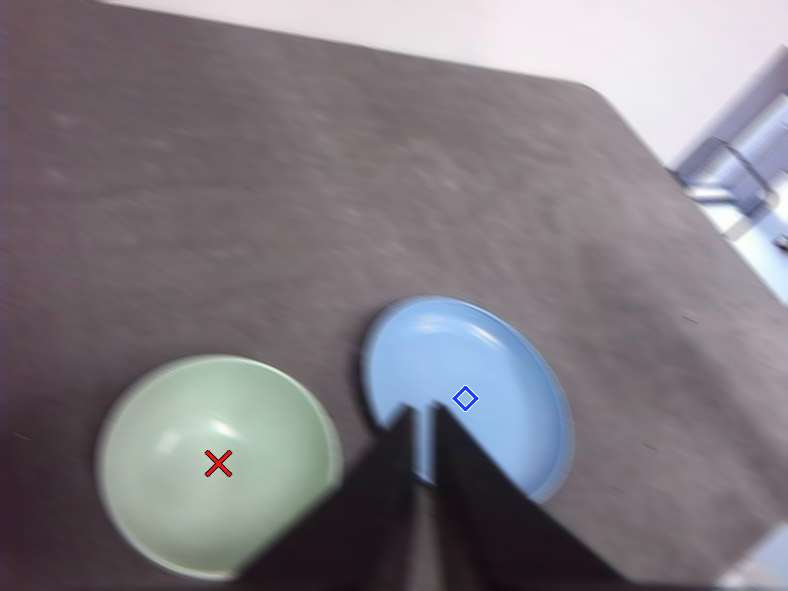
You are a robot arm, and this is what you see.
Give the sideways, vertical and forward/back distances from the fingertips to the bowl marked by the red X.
139 mm left, 182 mm down and 223 mm forward.

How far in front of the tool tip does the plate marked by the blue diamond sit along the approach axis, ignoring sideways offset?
352 mm.

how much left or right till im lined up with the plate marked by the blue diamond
36 mm right.

